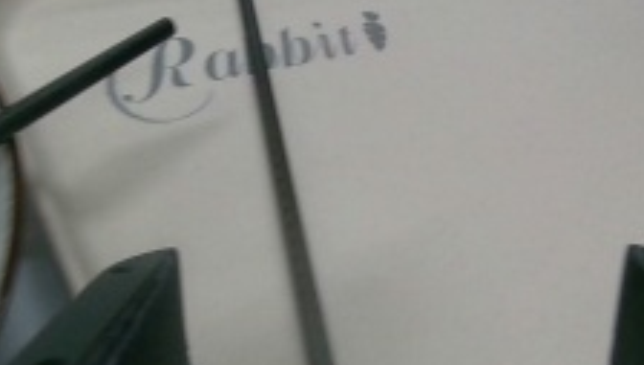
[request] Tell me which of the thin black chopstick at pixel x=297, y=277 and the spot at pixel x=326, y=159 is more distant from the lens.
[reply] spot at pixel x=326, y=159
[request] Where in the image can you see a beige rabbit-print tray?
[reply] x=536, y=133
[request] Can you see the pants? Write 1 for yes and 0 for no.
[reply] 0
